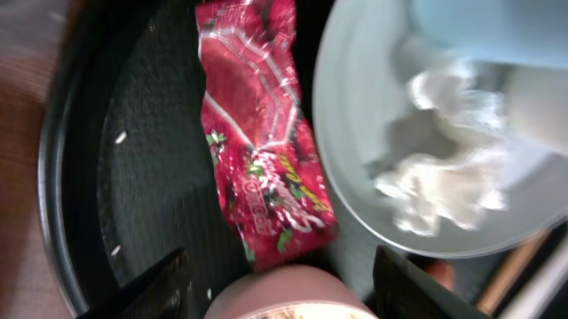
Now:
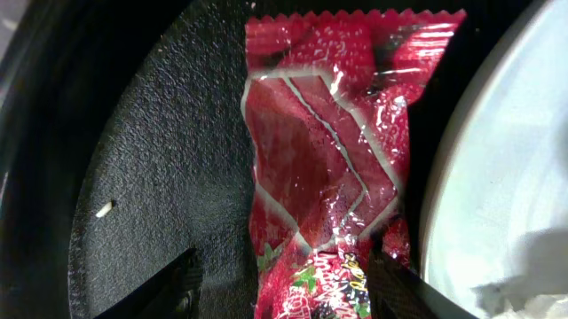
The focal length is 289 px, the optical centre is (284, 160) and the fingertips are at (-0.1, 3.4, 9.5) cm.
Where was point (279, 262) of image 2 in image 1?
[229, 148]
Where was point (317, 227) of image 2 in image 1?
[256, 132]
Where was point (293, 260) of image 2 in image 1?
[243, 154]
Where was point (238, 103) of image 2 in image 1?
[196, 53]
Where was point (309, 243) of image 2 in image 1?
[252, 143]
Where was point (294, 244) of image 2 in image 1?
[239, 139]
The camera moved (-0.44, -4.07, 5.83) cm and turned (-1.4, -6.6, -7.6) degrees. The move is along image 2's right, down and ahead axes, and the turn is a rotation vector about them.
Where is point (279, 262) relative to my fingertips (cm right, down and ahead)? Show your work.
In image 1: (229, 148)
Lens distortion: small
With the camera's turn undone = (229, 148) rotated by (1.4, 6.6, 7.6) degrees = (265, 136)
Parallax in y = 136 - 262 = -126 px
Pixels from centre = 136 - 160 = -24 px
Depth = (focal length * move down - pixels from centre * move ahead) / parallax = (289 * (-4.07) - (-24) * 5.83) / (-126) = (-1176.23 - (-139.92)) / (-126) = -1036.31 / (-126) = 8.2 cm
Right of the camera = (x - centre x) * depth / focal length = (279 - 284) * 8.2 / 289 = -0.1 cm
Down from the camera = (y - centre y) * depth / focal length = (262 - 160) * 8.2 / 289 = 2.9 cm
From the fingertips = (right, down, depth) - fingertips = (-0.1, 2.9, 8.2) - (-0.1, 3.4, 9.5) = (0.0, -0.5, -1.3) cm
Between the fingers? yes
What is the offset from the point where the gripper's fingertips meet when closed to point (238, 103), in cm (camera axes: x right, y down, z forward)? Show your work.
In image 1: (196, 53)
Lens distortion: small
With the camera's turn undone = (196, 53) rotated by (1.4, 6.6, 7.6) degrees = (246, 39)
Parallax in y = 39 - 103 = -64 px
Pixels from centre = 39 - 160 = -121 px
Depth = (focal length * move down - pixels from centre * move ahead) / parallax = (289 * (-4.07) - (-121) * 5.83) / (-64) = (-1176.23 - (-705.43)) / (-64) = -470.8 / (-64) = 7.4 cm
Right of the camera = (x - centre x) * depth / focal length = (238 - 284) * 7.4 / 289 = -1.2 cm
Down from the camera = (y - centre y) * depth / focal length = (103 - 160) * 7.4 / 289 = -1.5 cm
From the fingertips = (right, down, depth) - fingertips = (-1.2, -1.5, 7.4) - (-0.1, 3.4, 9.5) = (-1.1, -4.9, -2.1) cm
Between the fingers? no
